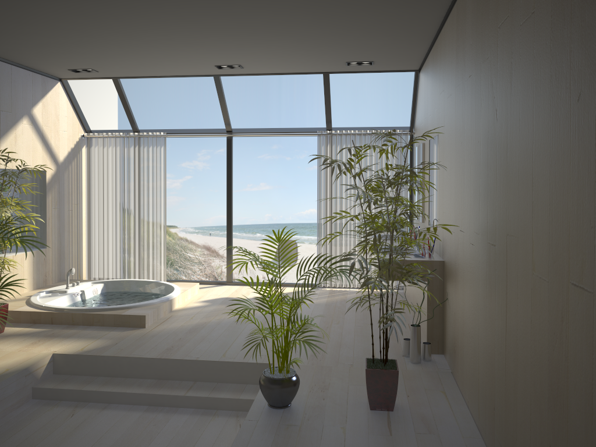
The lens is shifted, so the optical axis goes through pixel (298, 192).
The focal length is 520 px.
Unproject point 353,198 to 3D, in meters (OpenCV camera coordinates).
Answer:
(0.73, 0.08, 6.81)

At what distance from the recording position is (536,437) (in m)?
1.98

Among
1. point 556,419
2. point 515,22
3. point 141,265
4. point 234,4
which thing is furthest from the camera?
point 141,265

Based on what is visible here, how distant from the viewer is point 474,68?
3.10 meters

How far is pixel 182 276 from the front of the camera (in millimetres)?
16818

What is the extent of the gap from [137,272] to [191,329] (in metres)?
2.58

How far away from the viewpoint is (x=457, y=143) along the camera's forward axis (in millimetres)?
3643

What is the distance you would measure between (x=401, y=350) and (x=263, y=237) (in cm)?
1316

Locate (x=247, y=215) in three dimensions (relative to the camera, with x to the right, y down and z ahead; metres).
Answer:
(-1.71, 0.75, 17.31)

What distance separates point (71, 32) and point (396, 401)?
4.07m

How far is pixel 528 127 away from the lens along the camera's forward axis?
210cm

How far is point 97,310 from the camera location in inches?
201

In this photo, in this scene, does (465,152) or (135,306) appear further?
(135,306)

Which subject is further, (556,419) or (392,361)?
(392,361)

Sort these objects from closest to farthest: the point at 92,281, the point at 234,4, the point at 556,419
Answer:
the point at 556,419 → the point at 234,4 → the point at 92,281

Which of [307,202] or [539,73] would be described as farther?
[307,202]

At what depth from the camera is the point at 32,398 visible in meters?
3.97

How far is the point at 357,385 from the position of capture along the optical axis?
141 inches

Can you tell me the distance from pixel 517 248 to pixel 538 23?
0.93 meters

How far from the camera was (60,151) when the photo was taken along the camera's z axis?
6.70 m

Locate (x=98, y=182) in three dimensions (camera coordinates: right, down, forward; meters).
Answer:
(-2.79, -0.14, 7.20)

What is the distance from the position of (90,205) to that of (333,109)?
1113cm

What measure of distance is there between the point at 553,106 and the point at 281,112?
15.7m
